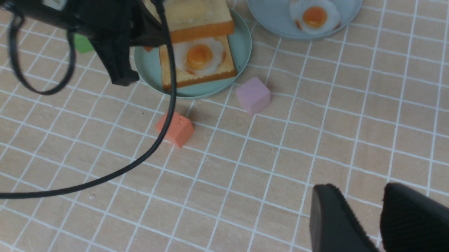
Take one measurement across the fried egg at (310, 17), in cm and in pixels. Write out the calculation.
Physical size ~ 7.8 cm
Edge pixels: (291, 17), (340, 17)
Apparent size = 340 - 291 = 49 px
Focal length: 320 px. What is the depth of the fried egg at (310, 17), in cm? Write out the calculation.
Depth = focal length * physical size / apparent size = 320 * 7.8 / 49 = 50.9 cm
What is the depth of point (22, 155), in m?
0.47
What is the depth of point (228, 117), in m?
0.47
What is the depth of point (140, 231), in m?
0.41
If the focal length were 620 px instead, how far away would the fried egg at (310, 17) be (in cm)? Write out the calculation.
Depth = focal length * physical size / apparent size = 620 * 7.8 / 49 = 98.7 cm
